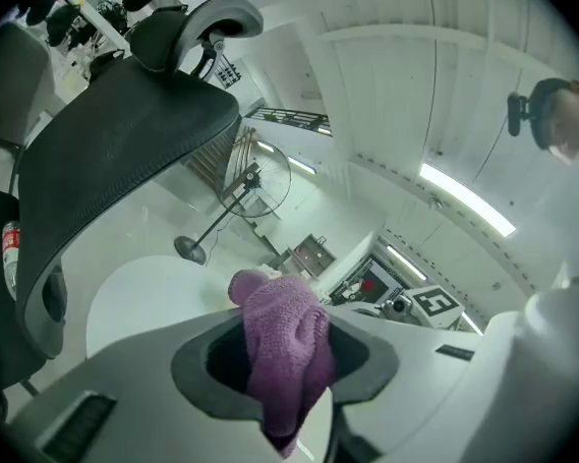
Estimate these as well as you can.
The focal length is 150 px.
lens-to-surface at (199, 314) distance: 30 cm.
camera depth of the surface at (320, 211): 374 cm.
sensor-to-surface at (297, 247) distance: 355 cm.
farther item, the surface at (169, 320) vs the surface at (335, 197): The surface at (335, 197).
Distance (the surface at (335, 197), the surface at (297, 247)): 156 cm.
